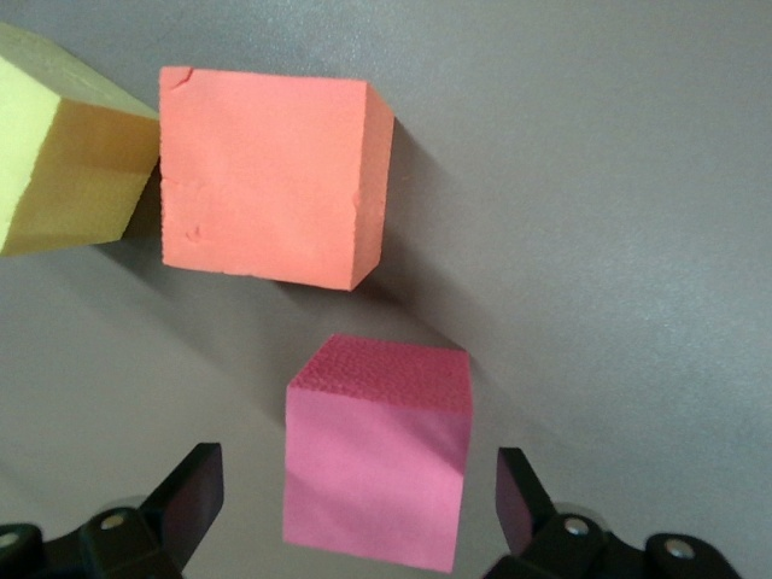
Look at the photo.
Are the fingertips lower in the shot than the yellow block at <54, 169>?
Yes
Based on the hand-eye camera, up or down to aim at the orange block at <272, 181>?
Up
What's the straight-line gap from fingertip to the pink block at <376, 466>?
About 17 mm
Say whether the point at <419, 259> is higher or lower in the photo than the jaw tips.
Higher
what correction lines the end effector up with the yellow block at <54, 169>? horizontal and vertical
Left 101 mm and up 104 mm
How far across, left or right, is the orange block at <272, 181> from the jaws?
Left 24 mm
